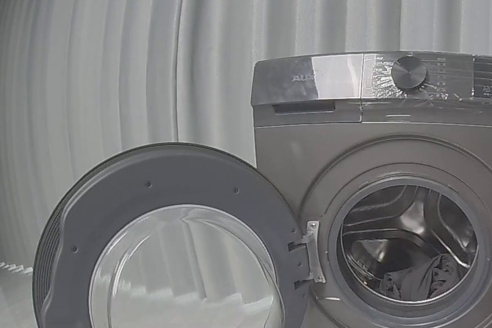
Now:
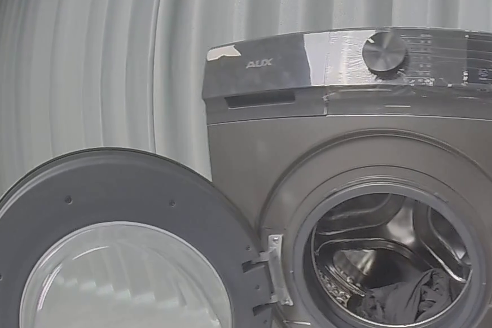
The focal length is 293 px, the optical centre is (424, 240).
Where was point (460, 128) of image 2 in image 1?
[468, 133]
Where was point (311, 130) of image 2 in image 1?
[347, 133]
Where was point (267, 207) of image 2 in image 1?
[306, 198]
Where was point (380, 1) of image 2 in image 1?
[390, 14]
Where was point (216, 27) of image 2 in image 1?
[236, 34]
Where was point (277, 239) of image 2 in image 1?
[315, 224]
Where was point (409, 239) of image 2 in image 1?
[420, 229]
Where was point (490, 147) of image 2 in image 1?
out of view
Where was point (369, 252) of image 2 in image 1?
[383, 242]
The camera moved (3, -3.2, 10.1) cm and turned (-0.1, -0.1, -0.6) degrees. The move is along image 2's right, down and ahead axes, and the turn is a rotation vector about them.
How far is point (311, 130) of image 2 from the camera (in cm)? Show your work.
Match in image 1: (347, 133)
Lens distortion: too large to triangulate
Estimated depth ≈ 39.1 cm
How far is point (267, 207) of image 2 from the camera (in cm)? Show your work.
Match in image 1: (306, 198)
Lens distortion: too large to triangulate
Estimated depth ≈ 44.0 cm
